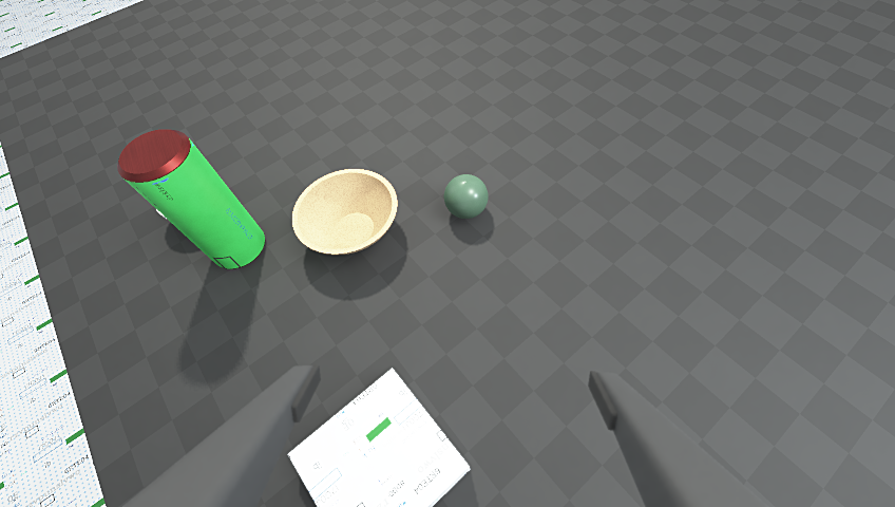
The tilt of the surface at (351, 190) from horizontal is 52°.
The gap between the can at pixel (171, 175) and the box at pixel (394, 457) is 7 in.
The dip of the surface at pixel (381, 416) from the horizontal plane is 0°.
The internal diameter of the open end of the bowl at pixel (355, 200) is 4 in.
